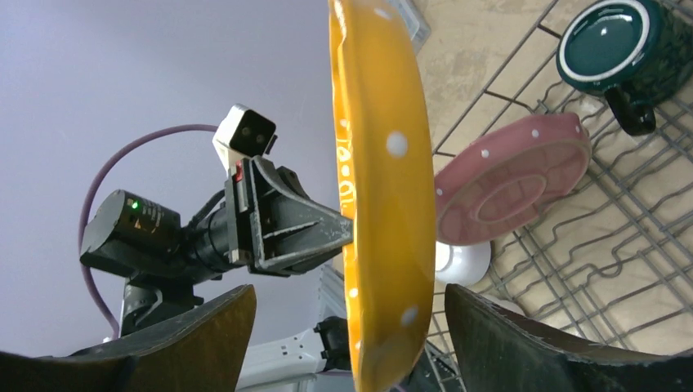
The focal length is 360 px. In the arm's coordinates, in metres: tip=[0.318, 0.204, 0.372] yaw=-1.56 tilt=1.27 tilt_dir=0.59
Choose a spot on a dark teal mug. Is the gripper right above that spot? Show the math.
Dark teal mug: at (625, 40)
Where the gripper would land: (682, 274)
Offset right in the picture ≈ 0.021 m, after correcting for the viewing angle (in raw pixels, the point is left of the landing spot)
Offset up in the picture ≈ 0.192 m
Picture right, in the arm's axes = (cos(yaw), sin(yaw)) = (cos(-1.56), sin(-1.56)) = (0.011, -1.000)
Picture up, in the arm's axes = (-sin(yaw), cos(yaw)) = (1.000, 0.011)
Move = offset right × picture right + offset up × picture up = 0.021 × (0.011, -1.000) + 0.192 × (1.000, 0.011) = (0.192, -0.019) m
Goal = tip + move = (0.318, 0.204) + (0.192, -0.019) = (0.510, 0.185) m
Distance to move = √(0.192² + (-0.019)²) = 0.193 m
Lined up (within 0.02 m)? 0.193 ≥ 0.02, so no
